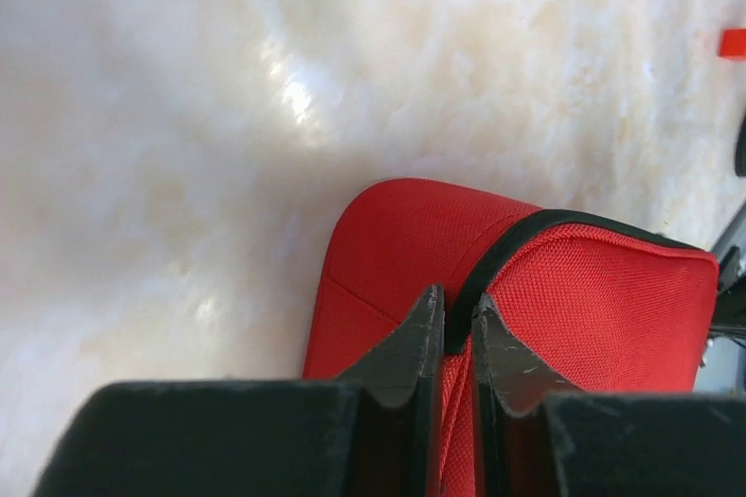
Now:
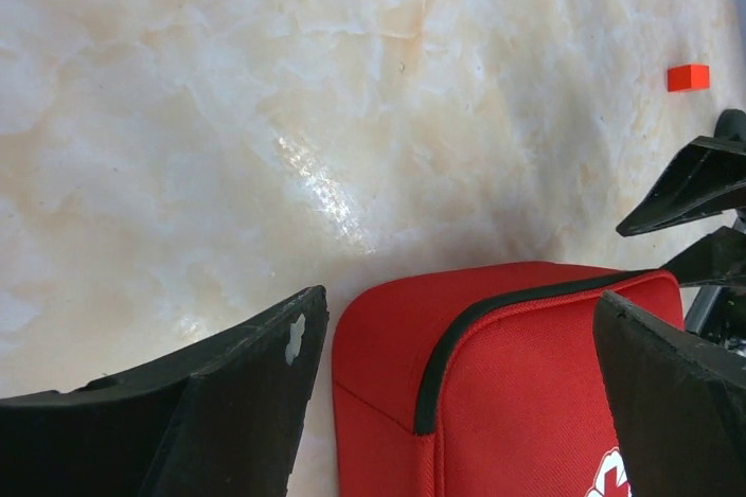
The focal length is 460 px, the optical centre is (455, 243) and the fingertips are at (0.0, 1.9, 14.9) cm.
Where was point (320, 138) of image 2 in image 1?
[345, 10]
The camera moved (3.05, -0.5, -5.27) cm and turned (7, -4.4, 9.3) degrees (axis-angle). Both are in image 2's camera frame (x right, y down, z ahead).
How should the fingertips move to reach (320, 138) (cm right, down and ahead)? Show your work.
Match in image 1: (345, 10)
Lens distortion: small
Corrected for the turn = (345, 10) rotated by (-7, 4.4, -9.3) degrees = (357, 96)
Shift in y = 96 - 138 = -42 px
Pixels from centre = 96 - 243 = -147 px
Depth = (focal length * move down - pixels from centre * move ahead) / shift = (460 * (-0.5) - (-147) * (-5.27)) / (-42) = (-230 - 774.69) / (-42) = -1004.69 / (-42) = 23.9 cm
Right of the camera = (x - centre x) * depth / focal length = (320 - 455) * 23.9 / 460 = -7.0 cm
Down from the camera = (y - centre y) * depth / focal length = (138 - 243) * 23.9 / 460 = -5.5 cm
From the fingertips = (right, down, depth) - fingertips = (-7.0, -5.5, 23.9) - (0.0, 1.9, 14.9) = (-7.0, -7.4, 9.0) cm
If I closed now, would that point be between the fingertips? no
